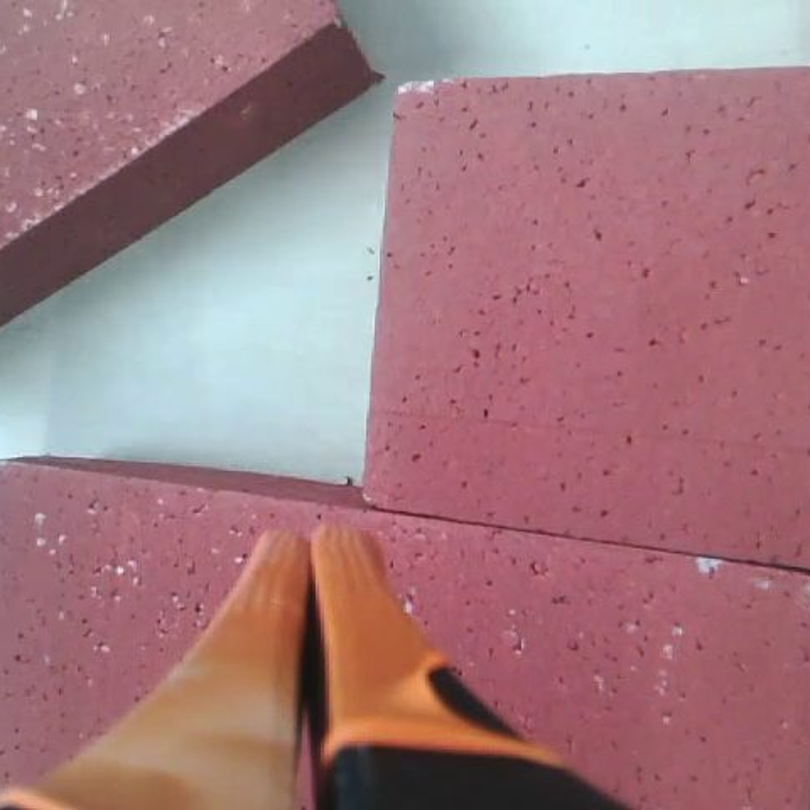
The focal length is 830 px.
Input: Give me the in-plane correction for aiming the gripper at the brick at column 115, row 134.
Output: You'd go 5.9 centimetres left and 5.0 centimetres up.
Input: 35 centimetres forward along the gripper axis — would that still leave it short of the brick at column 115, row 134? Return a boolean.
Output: false
